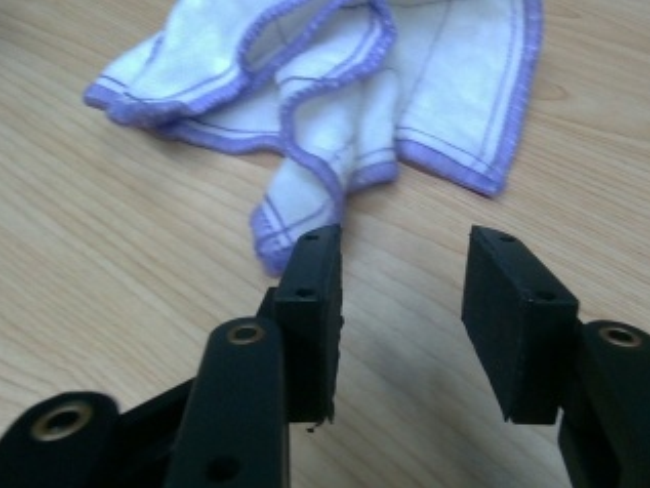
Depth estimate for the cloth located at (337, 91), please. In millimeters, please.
Approximately 156 mm
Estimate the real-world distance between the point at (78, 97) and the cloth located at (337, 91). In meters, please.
Approximately 0.122 m
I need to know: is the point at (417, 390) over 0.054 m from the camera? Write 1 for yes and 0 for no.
1
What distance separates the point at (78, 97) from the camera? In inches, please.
Approximately 8.0 in
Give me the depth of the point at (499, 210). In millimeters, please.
Approximately 155 mm
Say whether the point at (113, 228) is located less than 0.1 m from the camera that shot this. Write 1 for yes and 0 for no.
0
